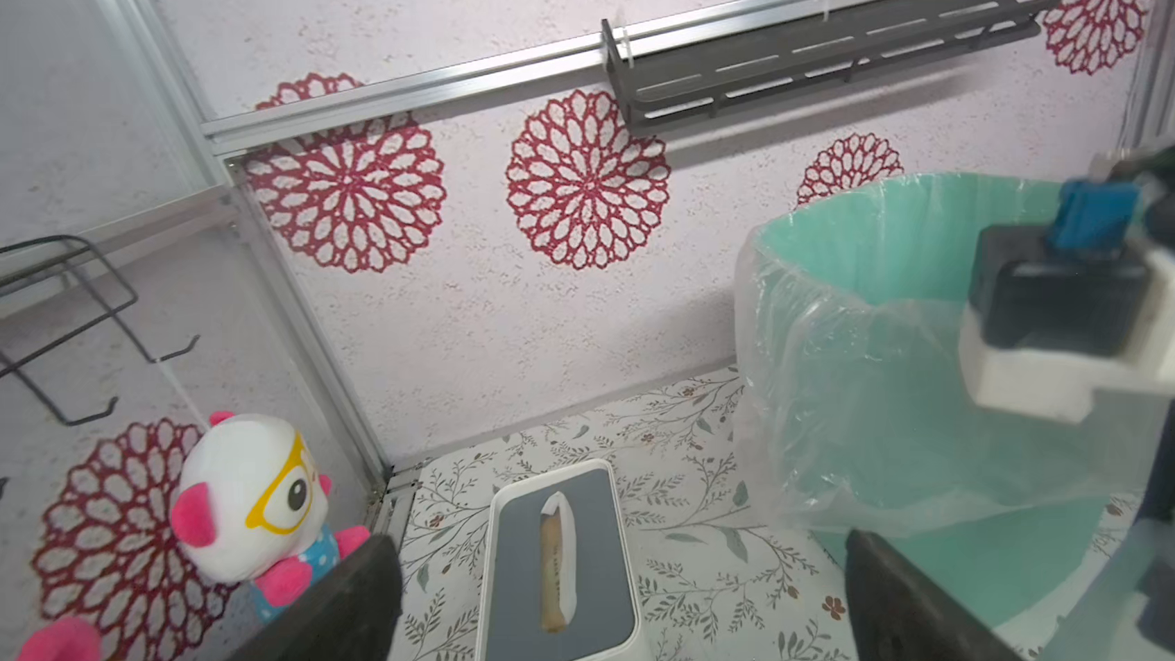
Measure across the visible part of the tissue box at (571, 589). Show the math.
Physical size: about 12.3 cm
Edge pixels: (480, 609), (632, 576)
Size in pixels = sqrt((632 - 480)^2 + (609 - 576)^2) = 156 px
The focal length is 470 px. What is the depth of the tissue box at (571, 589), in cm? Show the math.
Depth = focal length * physical size / size in pixels = 470 * 12.3 / 156 = 37.1 cm
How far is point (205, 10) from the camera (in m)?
0.441
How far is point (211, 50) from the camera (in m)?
0.452
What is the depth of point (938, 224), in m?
0.390
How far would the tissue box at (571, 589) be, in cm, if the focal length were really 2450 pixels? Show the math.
Depth = focal length * physical size / size in pixels = 2450 * 12.3 / 156 = 193.2 cm
